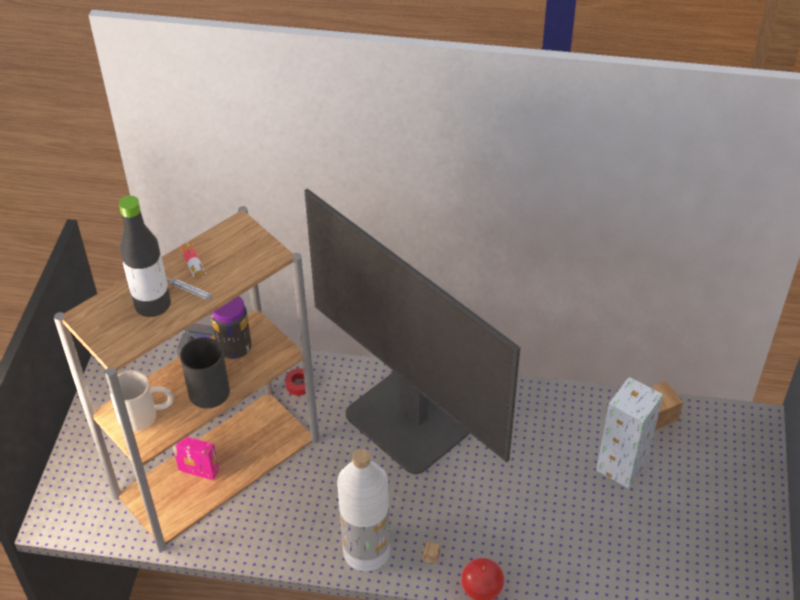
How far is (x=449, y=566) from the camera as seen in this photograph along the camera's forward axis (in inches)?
93.36

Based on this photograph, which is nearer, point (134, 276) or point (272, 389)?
point (134, 276)

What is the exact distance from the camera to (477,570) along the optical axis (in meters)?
2.285

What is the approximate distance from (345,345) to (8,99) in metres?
1.953

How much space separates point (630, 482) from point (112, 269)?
201.9cm

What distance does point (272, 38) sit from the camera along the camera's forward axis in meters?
2.509

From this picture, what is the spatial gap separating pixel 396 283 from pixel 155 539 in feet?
2.154

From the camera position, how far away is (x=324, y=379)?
2666 millimetres

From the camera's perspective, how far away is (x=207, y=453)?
2.425m

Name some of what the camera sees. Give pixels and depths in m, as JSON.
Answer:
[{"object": "battery", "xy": [192, 260], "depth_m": 2.129}, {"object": "screwdriver", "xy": [190, 288], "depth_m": 2.100}]

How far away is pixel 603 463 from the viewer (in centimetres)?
247.8

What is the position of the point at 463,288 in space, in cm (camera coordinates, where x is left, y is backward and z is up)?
(-14.8, -296.7, 2.7)

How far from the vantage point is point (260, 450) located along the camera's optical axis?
8.324 ft

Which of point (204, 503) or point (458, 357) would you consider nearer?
point (458, 357)

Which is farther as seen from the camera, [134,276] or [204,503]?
[204,503]

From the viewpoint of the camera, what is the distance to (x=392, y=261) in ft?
7.417

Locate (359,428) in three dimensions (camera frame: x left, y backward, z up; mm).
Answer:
(82, -2571, -259)

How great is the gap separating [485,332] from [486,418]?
23.1cm
